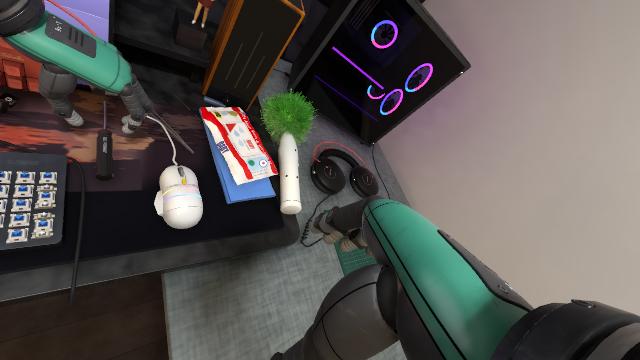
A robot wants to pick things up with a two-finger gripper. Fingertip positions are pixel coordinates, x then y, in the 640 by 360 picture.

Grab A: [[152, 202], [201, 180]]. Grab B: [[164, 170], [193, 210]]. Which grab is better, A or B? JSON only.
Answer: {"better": "A", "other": "finger_hits_object"}

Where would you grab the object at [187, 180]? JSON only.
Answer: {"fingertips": [[152, 182], [201, 181]]}

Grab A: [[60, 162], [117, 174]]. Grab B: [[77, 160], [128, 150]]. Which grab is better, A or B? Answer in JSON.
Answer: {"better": "B", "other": "off_balance"}

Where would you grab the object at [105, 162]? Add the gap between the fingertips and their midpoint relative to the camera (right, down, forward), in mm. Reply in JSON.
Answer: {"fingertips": [[85, 135], [120, 138]], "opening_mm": 42, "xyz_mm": [-353, -70, 393]}

